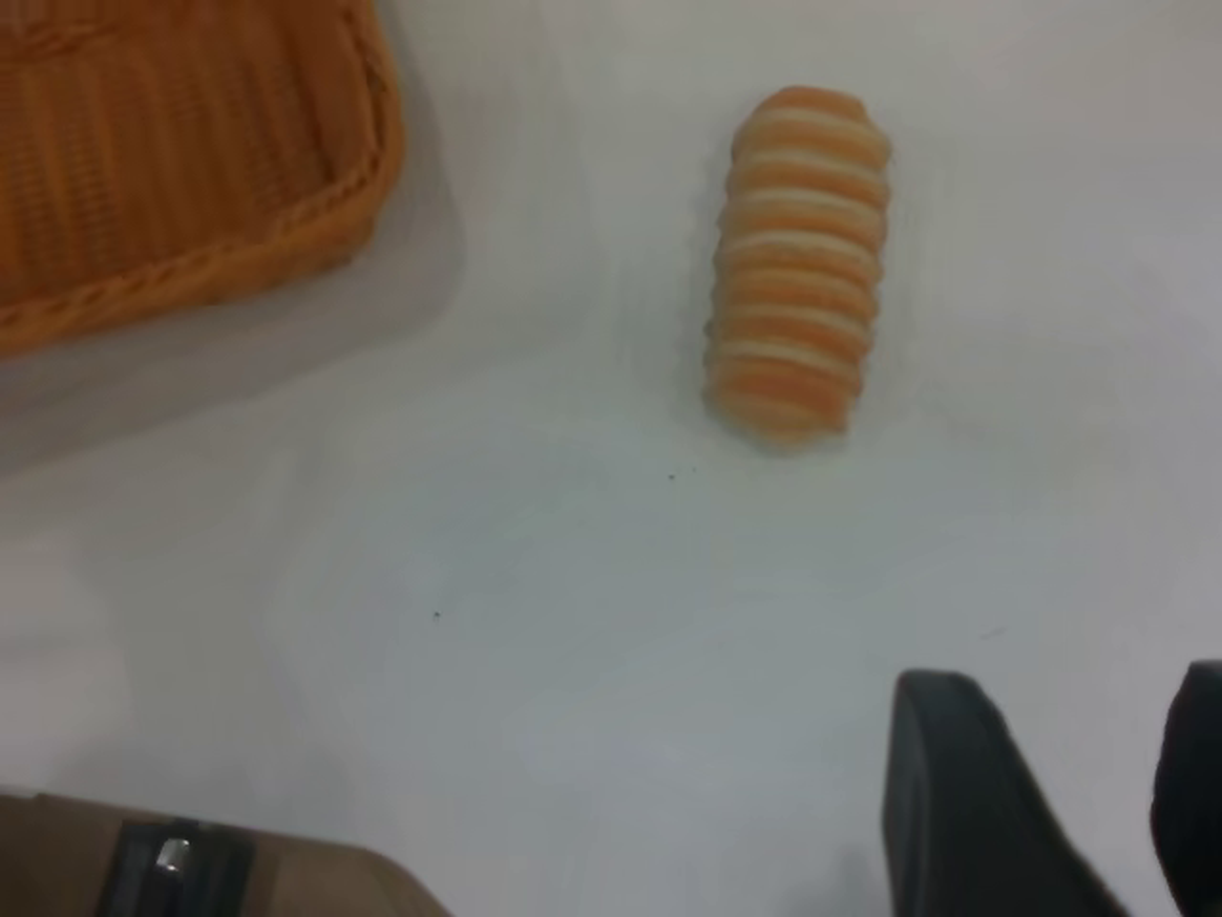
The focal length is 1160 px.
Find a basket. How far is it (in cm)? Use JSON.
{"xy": [172, 151], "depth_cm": 49.8}
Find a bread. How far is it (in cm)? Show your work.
Position in the image: (799, 264)
Edge pixels: (714, 257), (881, 276)
Span in the image = sqrt((881 - 714)**2 + (276 - 257)**2) = 168 px
Actual span ~ 6.3 cm
Distance = focal length * actual span / span in the image = 1160 * 6.3 / 168 = 43.5 cm
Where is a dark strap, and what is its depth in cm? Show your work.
Position in the image: (189, 864)
Edge pixels: (109, 868), (251, 868)
Span in the image = 251 - 109 = 142 px
Actual span ~ 5.1 cm
Distance = focal length * actual span / span in the image = 1160 * 5.1 / 142 = 41.7 cm
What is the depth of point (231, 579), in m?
0.453
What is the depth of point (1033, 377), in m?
0.450
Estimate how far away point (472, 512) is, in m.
0.453
